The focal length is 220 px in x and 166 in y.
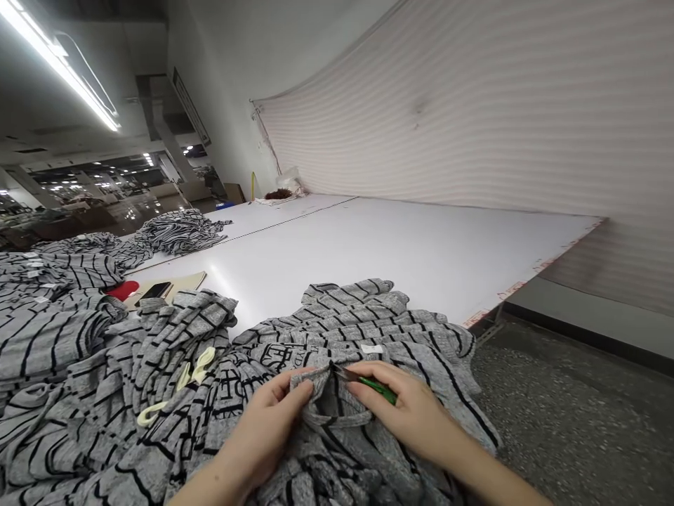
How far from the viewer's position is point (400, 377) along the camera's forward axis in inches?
10.09

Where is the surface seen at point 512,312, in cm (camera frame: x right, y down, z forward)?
(110.0, 51.1, 166.3)

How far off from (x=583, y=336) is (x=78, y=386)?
215.9cm

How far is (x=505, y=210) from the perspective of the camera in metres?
1.235

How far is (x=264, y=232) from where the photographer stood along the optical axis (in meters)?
1.435

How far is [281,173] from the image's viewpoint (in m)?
2.294

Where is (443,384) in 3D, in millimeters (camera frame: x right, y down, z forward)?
(146, 252, 349)

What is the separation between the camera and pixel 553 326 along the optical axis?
1.570 m

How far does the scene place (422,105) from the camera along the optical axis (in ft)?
3.592

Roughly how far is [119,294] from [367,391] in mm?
1195

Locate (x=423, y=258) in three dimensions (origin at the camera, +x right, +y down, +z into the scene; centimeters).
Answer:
(49.5, 4.6, 143.9)

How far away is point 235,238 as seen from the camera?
136.2 cm

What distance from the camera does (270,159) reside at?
226.8 centimetres

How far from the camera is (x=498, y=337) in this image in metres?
1.486

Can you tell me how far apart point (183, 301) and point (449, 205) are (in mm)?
1347
